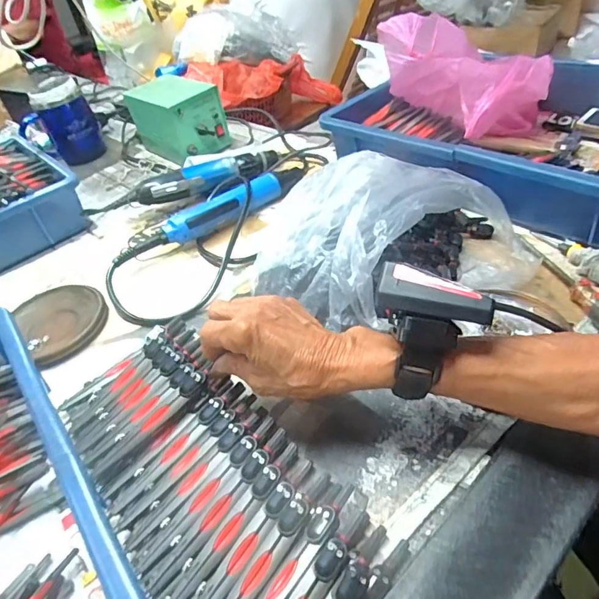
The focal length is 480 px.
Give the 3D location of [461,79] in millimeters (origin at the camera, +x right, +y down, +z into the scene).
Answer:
(188, -257, 555)

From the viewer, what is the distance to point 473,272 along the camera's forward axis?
1.543 ft

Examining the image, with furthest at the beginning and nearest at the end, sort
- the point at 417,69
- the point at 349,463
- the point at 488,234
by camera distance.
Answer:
the point at 417,69, the point at 488,234, the point at 349,463

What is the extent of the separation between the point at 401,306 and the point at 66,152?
778 millimetres

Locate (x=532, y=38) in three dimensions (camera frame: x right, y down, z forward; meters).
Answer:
(0.414, -0.463, 0.845)

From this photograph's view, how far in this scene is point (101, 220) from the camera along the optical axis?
67.5 cm

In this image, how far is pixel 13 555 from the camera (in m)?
0.33

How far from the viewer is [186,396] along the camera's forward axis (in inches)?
14.48

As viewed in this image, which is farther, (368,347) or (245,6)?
(245,6)

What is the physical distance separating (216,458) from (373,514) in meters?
0.11

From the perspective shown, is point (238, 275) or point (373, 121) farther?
point (373, 121)

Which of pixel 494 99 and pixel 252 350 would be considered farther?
pixel 494 99

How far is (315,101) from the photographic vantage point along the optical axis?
115.0 cm

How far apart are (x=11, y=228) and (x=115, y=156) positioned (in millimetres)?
301

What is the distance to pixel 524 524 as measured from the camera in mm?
281

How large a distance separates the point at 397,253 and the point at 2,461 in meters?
0.38

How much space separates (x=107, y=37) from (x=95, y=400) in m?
1.02

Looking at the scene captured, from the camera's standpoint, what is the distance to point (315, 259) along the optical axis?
0.45 meters

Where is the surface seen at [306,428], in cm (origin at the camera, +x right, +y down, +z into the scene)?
(0.5, 10.1, 37.2)

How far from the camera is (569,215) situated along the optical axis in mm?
454

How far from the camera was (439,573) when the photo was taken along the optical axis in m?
0.27

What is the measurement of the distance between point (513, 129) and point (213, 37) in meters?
0.63

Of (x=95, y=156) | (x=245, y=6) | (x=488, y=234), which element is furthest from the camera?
(x=245, y=6)
